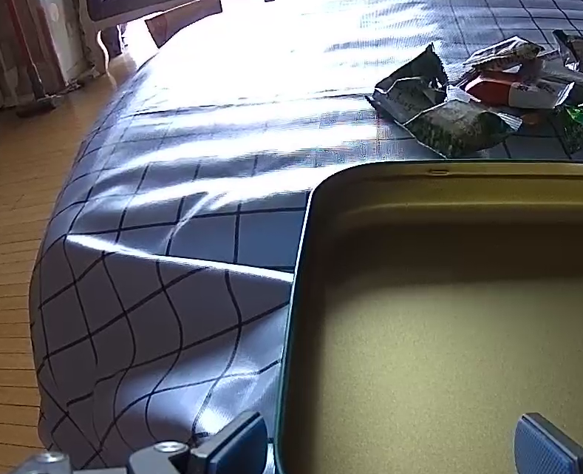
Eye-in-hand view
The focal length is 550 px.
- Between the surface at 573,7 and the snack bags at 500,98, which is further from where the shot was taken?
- the surface at 573,7
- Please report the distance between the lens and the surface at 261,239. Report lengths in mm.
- 312 millimetres
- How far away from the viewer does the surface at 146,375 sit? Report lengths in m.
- 0.279 metres
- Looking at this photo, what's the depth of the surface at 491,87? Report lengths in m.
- 0.353 metres
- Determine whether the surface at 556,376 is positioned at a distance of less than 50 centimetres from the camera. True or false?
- true
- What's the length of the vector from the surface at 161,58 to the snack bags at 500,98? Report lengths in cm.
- 38.0 centimetres
